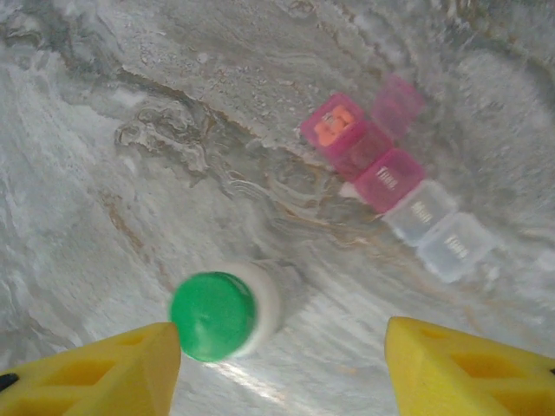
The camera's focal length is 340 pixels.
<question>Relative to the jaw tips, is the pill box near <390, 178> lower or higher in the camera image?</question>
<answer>higher</answer>
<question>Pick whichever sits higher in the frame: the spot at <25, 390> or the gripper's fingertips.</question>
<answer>the gripper's fingertips</answer>
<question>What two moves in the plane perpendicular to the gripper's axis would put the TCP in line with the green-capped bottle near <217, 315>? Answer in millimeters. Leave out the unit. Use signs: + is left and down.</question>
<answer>(28, 34)</answer>
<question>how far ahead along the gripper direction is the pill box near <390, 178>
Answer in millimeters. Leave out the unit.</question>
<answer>138</answer>
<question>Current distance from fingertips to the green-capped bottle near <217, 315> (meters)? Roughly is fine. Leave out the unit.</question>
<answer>0.06</answer>
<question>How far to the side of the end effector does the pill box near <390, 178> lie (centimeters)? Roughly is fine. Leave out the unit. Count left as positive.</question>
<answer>-7</answer>
